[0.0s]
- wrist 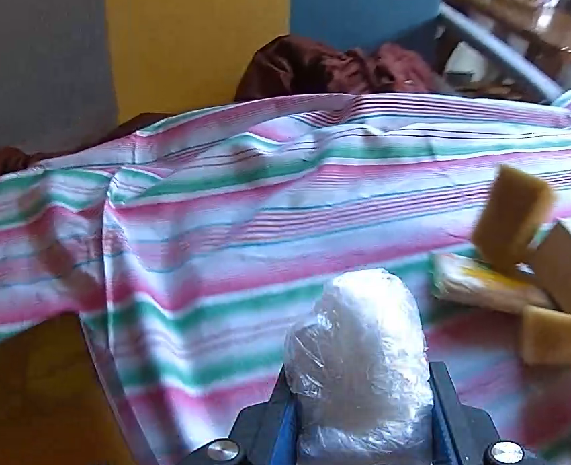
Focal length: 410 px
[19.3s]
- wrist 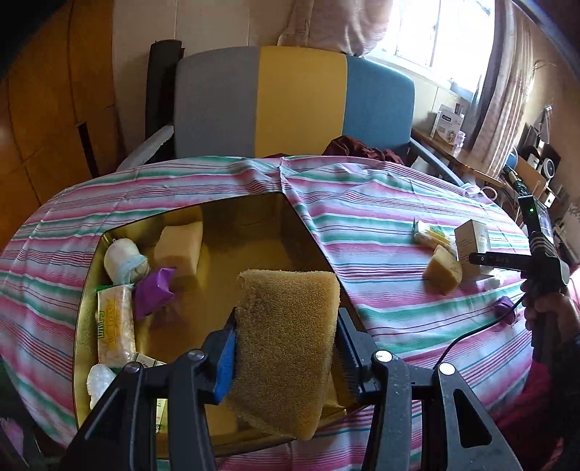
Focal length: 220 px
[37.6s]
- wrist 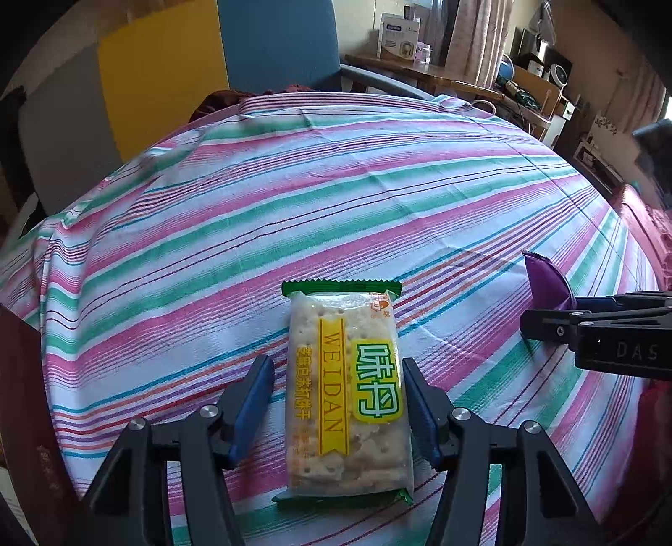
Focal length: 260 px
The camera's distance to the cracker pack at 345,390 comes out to 0.096 m.
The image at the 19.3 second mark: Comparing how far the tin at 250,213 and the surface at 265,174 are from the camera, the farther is the surface at 265,174.
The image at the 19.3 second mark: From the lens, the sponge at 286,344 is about 0.092 m away.
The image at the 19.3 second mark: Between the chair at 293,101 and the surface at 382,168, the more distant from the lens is the chair at 293,101.
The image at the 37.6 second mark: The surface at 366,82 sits 0.569 m from the camera.
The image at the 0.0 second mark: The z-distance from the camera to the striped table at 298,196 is 0.358 m.
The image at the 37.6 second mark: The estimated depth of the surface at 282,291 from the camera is 0.131 m.
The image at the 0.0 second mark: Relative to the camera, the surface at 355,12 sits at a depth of 0.814 m.
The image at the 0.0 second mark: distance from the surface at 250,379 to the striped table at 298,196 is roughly 0.166 m
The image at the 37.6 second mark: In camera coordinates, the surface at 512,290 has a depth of 0.154 m.
